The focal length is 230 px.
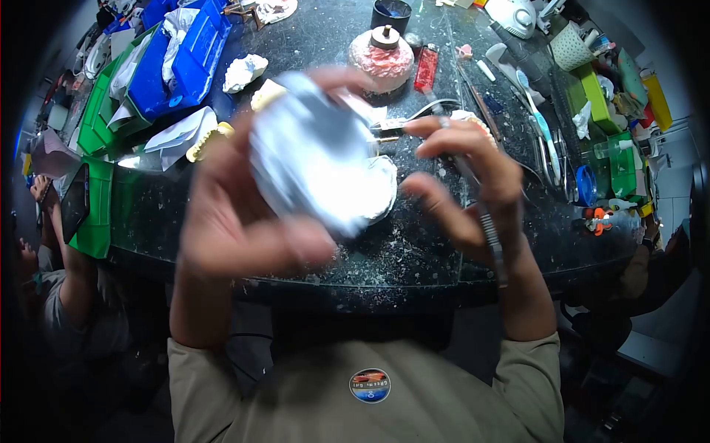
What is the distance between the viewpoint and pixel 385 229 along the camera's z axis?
0.791 ft

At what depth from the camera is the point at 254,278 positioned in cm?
23.4

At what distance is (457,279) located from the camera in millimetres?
251

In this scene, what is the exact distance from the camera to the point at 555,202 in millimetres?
265

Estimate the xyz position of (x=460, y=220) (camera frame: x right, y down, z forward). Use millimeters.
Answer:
(69, 3, 149)

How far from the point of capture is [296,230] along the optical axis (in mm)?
81

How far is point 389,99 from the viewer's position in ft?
0.800

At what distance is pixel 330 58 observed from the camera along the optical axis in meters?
0.236

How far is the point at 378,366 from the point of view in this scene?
0.241 meters

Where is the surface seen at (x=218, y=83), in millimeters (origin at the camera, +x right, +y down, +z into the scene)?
(-191, -178, 219)

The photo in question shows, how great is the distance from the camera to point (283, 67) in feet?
0.765

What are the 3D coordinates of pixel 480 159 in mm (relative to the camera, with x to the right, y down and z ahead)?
(72, -34, 122)

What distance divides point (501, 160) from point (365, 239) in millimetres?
157
